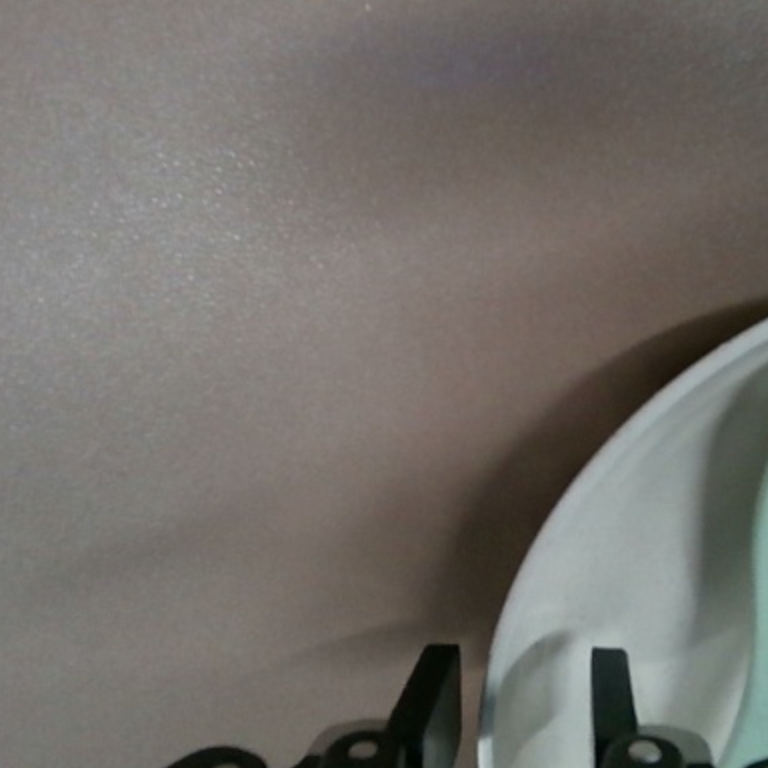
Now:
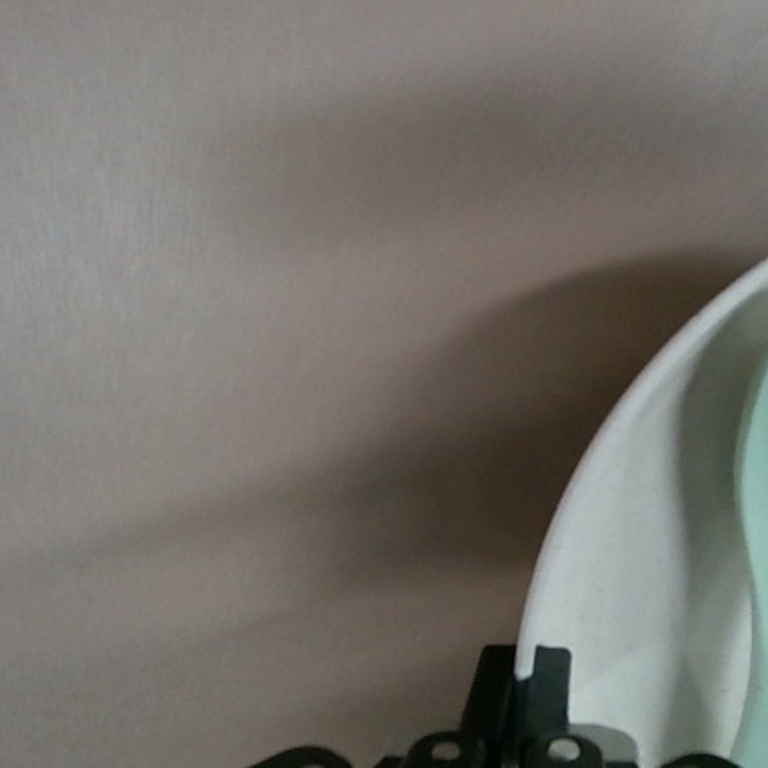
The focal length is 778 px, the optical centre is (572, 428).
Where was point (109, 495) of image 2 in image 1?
[113, 364]
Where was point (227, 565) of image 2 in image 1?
[264, 449]
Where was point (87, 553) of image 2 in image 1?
[99, 439]
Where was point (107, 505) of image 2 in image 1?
[113, 377]
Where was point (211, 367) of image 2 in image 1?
[212, 189]
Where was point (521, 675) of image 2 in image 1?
on the gripper
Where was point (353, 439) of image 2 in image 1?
[400, 277]
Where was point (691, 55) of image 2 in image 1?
out of view
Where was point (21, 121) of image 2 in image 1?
out of view
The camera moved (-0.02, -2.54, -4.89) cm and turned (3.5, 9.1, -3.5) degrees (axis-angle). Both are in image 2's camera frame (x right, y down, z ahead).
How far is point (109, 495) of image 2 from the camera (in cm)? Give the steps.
Match in image 1: (113, 364)
Lens distortion: small
With the camera's turn undone = (113, 364) rotated by (-3.5, -9.1, 3.5) degrees = (-66, 372)
Parallax in x = -66 - 109 = -175 px
Pixels from centre = -66 - 572 = -638 px
Depth = (focal length * move right - pixels from centre * move ahead) / parallax = (778 * (-0.02) - (-638) * (-4.89)) / (-175) = (-15.56 - 3119.82) / (-175) = -3135.38 / (-175) = 17.9 cm
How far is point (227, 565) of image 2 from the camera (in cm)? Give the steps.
Match in image 1: (264, 449)
Lens distortion: small
With the camera's turn undone = (264, 449) rotated by (-3.5, -9.1, 3.5) degrees = (107, 476)
Parallax in x = 107 - 227 = -120 px
Pixels from centre = 107 - 572 = -465 px
Depth = (focal length * move right - pixels from centre * move ahead) / parallax = (778 * (-0.02) - (-465) * (-4.89)) / (-120) = (-15.56 - 2273.85) / (-120) = -2289.41 / (-120) = 19.1 cm
